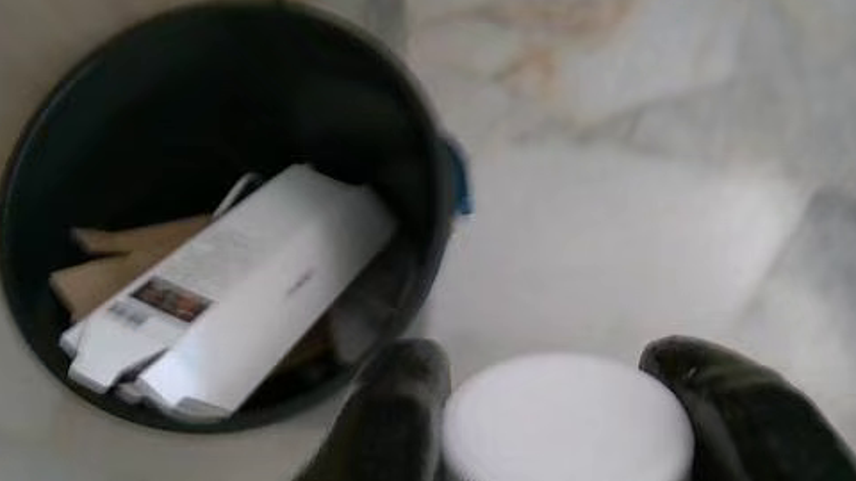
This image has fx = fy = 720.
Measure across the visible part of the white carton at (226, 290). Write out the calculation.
Physical span ≈ 11.6 cm
Edges: (190, 241), (278, 360)
Span in the image = √((278 - 190)² + (360 - 241)²) = 148 px
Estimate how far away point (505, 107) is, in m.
0.770
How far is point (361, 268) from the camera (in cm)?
63.3
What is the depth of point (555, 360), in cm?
9.2
